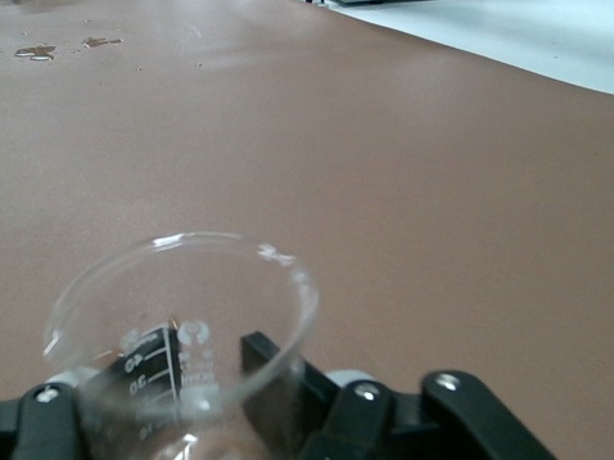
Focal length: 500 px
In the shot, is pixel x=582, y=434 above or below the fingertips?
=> In the shot, pixel x=582, y=434 is below the fingertips.
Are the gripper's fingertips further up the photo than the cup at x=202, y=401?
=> Yes.
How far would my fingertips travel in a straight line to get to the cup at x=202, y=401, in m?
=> About 0.046 meters from the cup at x=202, y=401.
